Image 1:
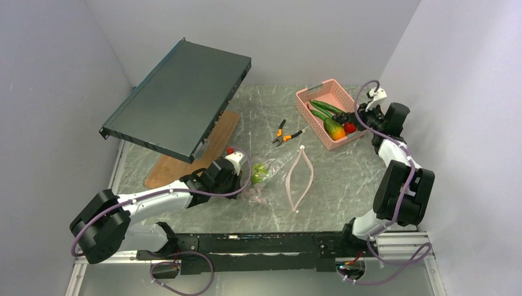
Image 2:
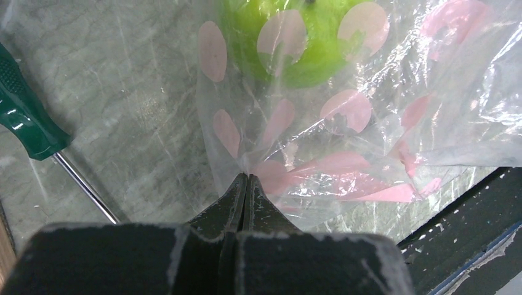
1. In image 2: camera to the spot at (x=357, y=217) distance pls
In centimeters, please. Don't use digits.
Twenty-two centimetres.
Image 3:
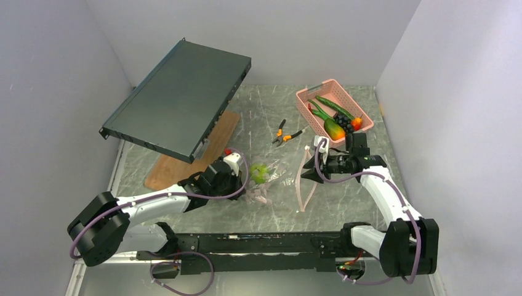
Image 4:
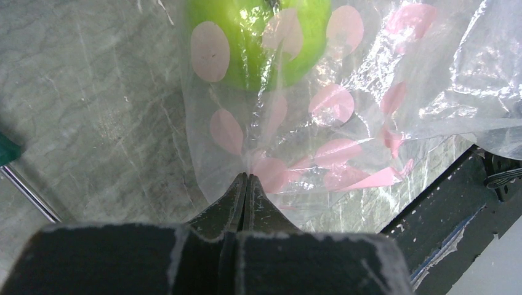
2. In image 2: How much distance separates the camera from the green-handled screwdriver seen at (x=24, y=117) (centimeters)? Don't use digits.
Thirteen centimetres.
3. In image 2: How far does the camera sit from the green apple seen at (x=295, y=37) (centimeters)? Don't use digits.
Fourteen centimetres.
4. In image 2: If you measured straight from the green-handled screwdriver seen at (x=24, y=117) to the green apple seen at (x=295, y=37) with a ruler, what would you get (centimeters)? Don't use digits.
Fifteen centimetres.
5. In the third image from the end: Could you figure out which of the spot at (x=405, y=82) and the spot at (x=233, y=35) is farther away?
The spot at (x=405, y=82).
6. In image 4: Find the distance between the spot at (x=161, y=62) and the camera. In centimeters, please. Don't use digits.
Seventeen centimetres.
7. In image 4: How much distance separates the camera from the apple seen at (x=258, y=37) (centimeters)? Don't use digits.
Fourteen centimetres.
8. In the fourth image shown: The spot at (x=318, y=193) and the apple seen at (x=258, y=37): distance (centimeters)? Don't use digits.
Twelve centimetres.
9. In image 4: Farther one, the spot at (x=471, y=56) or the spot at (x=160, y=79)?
The spot at (x=471, y=56).
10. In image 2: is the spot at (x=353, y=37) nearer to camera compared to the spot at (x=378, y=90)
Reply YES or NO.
YES.
